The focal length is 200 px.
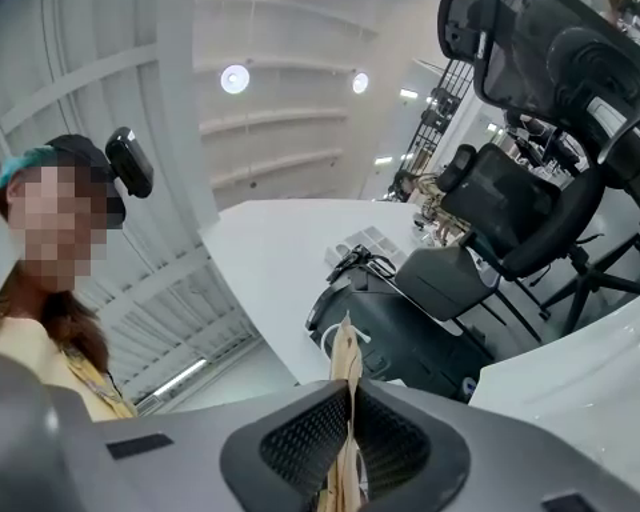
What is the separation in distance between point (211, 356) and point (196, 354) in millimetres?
455

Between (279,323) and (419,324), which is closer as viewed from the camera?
(419,324)

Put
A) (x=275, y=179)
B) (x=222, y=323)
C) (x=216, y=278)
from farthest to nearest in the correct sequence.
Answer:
(x=275, y=179) > (x=222, y=323) > (x=216, y=278)

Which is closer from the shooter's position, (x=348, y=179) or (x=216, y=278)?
(x=216, y=278)

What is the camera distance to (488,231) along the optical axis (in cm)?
89.3

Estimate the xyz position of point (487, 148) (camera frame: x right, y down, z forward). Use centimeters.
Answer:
(92.1, -65.5, 86.3)

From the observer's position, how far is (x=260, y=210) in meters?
3.165

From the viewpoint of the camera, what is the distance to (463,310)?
0.845 meters

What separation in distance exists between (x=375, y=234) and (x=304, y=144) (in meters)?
4.076

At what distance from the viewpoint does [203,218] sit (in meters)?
1.692

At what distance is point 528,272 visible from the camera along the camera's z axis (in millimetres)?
458

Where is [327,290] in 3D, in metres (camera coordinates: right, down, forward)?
(0.039, 0.189, 1.116)

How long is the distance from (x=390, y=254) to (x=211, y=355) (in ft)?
13.202

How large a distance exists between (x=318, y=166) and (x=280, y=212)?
388.7 centimetres

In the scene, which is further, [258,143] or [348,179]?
[348,179]

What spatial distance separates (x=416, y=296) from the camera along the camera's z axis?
1002mm

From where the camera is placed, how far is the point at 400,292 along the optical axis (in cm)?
112.0

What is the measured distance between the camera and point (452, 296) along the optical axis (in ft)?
2.797

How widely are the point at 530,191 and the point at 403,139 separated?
5780 mm

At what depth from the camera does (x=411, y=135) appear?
509.8 cm

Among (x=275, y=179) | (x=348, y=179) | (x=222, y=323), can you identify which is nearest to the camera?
(x=222, y=323)

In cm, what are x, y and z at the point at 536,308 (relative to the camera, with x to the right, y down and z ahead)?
(129.1, 28.5, 77.0)

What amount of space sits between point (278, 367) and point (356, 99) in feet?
23.918
